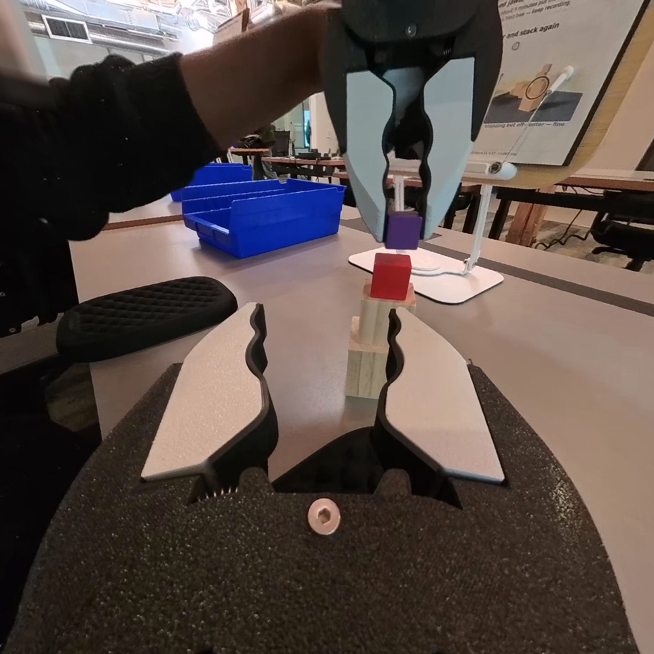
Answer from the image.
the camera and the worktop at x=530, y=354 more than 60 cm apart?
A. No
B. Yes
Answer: A.
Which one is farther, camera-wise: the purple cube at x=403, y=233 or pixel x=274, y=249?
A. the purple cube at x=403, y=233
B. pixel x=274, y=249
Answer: B.
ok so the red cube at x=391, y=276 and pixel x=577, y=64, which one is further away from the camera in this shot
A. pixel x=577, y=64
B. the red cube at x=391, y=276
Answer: A.
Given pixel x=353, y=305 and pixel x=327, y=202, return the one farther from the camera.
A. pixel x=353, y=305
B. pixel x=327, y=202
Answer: B.
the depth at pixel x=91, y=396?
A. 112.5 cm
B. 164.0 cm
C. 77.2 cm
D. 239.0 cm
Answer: A.
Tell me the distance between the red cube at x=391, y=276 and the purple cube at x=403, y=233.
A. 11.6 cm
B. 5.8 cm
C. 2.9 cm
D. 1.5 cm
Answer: C.
